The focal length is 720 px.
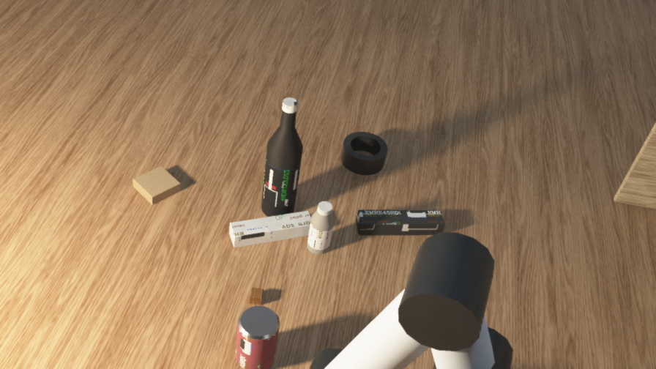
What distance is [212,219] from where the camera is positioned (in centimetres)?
159.2

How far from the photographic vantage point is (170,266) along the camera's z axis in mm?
1479

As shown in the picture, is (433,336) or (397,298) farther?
(397,298)

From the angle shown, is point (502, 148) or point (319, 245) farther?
point (502, 148)

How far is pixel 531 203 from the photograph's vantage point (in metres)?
1.771

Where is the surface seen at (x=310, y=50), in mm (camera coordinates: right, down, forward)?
(-54, -403, 2153)

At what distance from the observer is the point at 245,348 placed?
127.7 cm

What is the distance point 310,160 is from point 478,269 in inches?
36.21

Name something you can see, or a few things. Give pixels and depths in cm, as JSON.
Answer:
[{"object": "bottle", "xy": [321, 229], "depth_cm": 150.4}, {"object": "box", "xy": [157, 185], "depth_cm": 161.0}]

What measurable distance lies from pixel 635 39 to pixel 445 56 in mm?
743

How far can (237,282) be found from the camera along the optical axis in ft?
4.828

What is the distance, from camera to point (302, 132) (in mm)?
1860

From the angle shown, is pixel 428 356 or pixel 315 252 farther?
pixel 315 252

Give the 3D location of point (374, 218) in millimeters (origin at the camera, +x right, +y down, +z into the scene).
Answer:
(104, 76, 1607)

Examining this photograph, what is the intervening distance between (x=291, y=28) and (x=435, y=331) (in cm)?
151.0

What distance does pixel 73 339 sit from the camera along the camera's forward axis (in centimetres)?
132.4

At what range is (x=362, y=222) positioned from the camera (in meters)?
1.592

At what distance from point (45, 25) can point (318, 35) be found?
0.802 m
